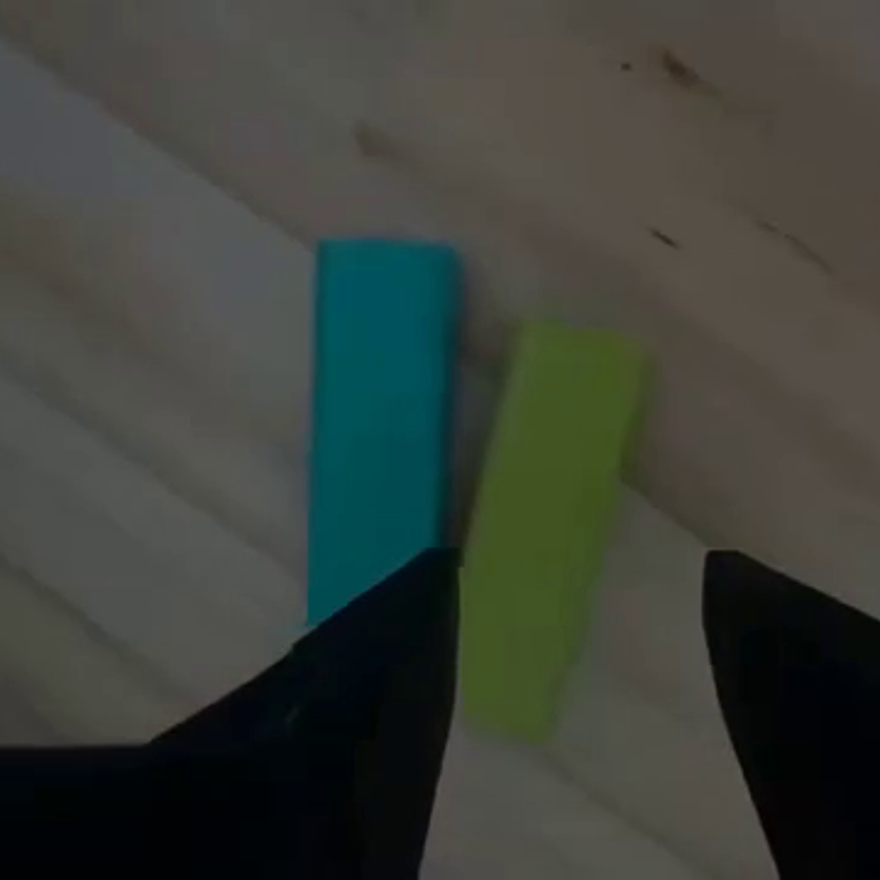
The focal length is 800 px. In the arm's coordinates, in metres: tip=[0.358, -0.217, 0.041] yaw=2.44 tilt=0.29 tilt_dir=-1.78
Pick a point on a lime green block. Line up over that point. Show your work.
Lime green block: pixel (543, 517)
Spot straight below the gripper: (597, 521)
Gap right in the picture: about -0.009 m
Gap up in the picture: about 0.001 m
Picture right, in the arm's axes = (cos(yaw), sin(yaw)) = (cos(2.44), sin(2.44)) = (-0.764, 0.645)
Picture up, in the arm's axes = (-sin(yaw), cos(yaw)) = (-0.645, -0.764)
Move = gap right * picture right + gap up * picture up = -0.009 * (-0.764, 0.645) + 0.001 * (-0.645, -0.764) = (0.006, -0.007) m
Goal = tip + move = (0.358, -0.217) + (0.006, -0.007) = (0.364, -0.224) m
Distance to move = sqrt(0.006^2 + (-0.007)^2) = 0.009 m
Lined up to begin with (within 0.02 m)? 0.009 < 0.02, so yes
